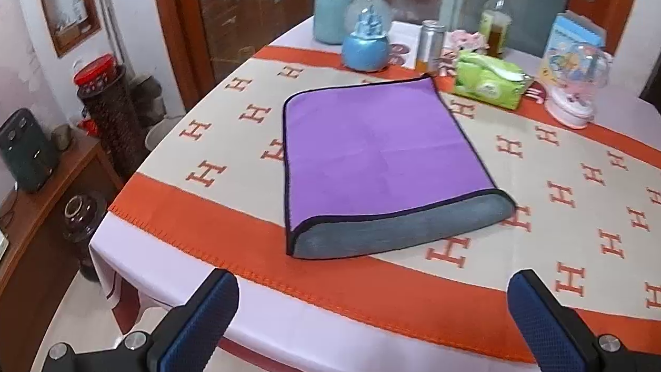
If a slot were just wide enough for the purple towel at pixel column 384, row 172 to pass through, could the green tissue pack pass through it too?

Yes

Would a photo of the green tissue pack taken from the same distance as one of the purple towel at pixel column 384, row 172 show it larger?

No

Which half of a non-mirrored copy of this photo contains the green tissue pack, right or left?

Right

Rotating the image by a full turn, which half holds the green tissue pack, left or right?

Right

